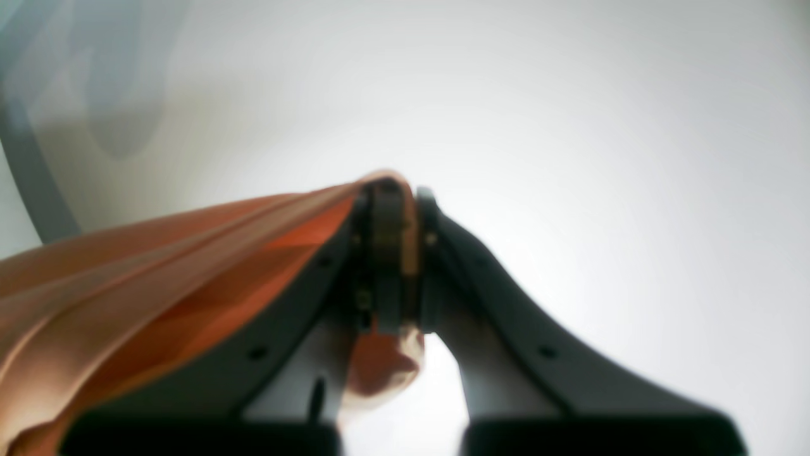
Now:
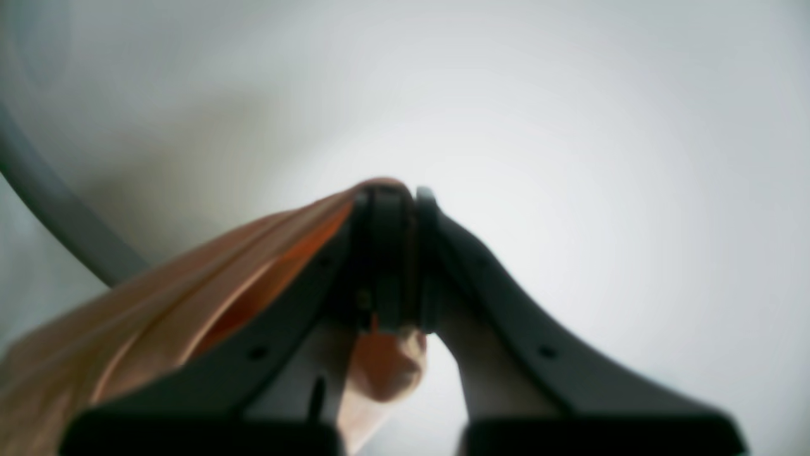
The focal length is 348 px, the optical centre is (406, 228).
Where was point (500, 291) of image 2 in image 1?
on the gripper
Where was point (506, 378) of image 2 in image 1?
on the gripper
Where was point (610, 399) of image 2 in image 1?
on the gripper
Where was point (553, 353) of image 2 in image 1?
on the gripper
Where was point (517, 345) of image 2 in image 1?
on the gripper
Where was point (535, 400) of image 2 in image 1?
on the gripper
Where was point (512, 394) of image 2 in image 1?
on the gripper
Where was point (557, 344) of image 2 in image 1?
on the gripper
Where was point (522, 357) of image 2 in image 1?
on the gripper
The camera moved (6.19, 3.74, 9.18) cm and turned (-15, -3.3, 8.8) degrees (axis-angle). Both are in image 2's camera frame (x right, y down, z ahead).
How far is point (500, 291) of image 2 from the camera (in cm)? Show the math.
Same point in image 1: it moves with the camera, so can't triangulate
Depth by eye ≈ 7.3 cm
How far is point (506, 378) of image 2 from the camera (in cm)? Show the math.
Same point in image 1: it moves with the camera, so can't triangulate
Depth by eye ≈ 6.2 cm
